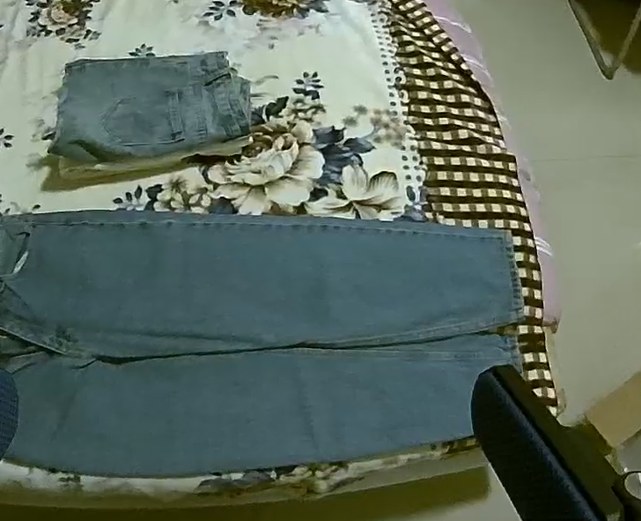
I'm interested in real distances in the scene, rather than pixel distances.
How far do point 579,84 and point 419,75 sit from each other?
113.3 cm

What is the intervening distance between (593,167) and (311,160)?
3.783ft

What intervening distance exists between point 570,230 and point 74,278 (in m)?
1.29

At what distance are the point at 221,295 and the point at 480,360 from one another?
0.38 metres

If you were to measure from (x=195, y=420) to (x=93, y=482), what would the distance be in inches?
6.69

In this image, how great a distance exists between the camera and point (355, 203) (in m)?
0.81

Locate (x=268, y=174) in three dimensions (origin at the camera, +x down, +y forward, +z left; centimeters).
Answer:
(-13.1, 81.5, 7.9)

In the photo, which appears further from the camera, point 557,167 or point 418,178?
point 557,167

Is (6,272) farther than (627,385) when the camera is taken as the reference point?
No

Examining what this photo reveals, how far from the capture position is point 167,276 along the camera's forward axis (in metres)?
0.74

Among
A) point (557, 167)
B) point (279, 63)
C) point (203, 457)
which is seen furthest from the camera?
point (557, 167)

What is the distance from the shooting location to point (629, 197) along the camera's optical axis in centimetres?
152.5

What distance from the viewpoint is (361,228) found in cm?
78.7

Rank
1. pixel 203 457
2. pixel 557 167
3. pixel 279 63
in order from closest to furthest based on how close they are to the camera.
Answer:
pixel 203 457, pixel 279 63, pixel 557 167

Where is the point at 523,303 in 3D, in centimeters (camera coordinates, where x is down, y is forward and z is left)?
(6.8, 77.3, -30.6)

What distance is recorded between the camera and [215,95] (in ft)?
2.63

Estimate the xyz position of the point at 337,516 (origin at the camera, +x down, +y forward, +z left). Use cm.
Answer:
(53.4, 104.4, -4.9)

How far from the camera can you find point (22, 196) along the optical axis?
2.490 ft

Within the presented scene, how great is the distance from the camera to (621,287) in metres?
1.38

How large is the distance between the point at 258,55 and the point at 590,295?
1.07m

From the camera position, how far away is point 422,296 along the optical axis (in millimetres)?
759

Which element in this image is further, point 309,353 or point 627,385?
point 627,385

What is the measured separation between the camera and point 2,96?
0.83 meters
